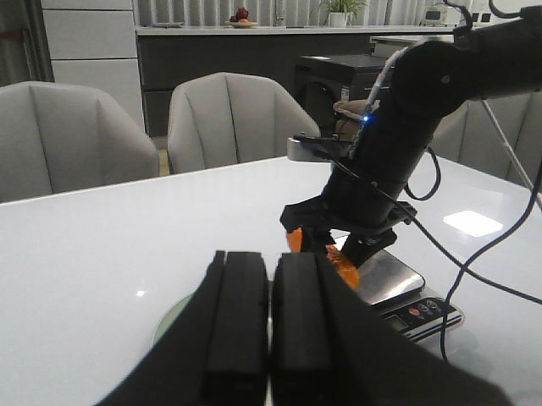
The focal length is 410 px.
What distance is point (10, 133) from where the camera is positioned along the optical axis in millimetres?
991

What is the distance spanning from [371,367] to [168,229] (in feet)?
2.179

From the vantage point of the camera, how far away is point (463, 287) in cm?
57.0

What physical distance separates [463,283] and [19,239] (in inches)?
26.54

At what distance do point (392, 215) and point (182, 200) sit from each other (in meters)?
0.496

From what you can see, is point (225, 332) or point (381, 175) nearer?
point (225, 332)

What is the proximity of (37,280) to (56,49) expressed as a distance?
8.739ft

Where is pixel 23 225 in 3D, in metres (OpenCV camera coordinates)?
(-0.421, 0.070, 0.710)

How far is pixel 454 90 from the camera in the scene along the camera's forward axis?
1.050 ft

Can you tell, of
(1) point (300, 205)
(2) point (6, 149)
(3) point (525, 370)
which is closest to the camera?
(1) point (300, 205)

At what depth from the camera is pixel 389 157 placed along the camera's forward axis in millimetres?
355

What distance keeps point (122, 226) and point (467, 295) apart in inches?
21.39

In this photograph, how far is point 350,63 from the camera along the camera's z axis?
7.129ft

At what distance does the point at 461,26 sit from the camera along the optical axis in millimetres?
329

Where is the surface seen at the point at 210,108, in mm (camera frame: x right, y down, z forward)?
(-183, -226, 1239)

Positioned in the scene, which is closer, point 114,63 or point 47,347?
point 47,347

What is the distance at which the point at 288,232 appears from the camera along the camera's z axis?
38.5 cm

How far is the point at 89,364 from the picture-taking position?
0.436m

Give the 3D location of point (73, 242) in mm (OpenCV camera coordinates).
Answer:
(-313, 92, 661)

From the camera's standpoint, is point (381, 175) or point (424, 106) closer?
point (424, 106)

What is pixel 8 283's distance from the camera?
56.2 centimetres

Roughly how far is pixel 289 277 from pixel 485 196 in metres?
0.858

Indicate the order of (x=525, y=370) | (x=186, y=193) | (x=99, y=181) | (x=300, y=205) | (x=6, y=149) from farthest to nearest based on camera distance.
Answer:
(x=99, y=181)
(x=6, y=149)
(x=186, y=193)
(x=525, y=370)
(x=300, y=205)
